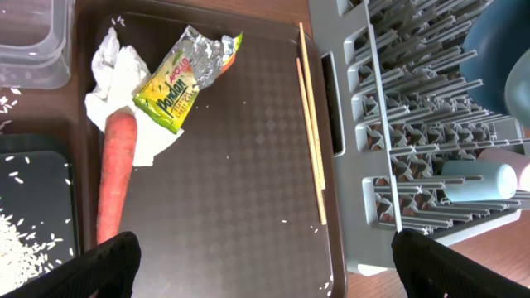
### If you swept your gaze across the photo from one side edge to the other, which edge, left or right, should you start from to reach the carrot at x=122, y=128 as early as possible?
Left

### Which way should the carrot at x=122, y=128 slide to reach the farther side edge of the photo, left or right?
Right

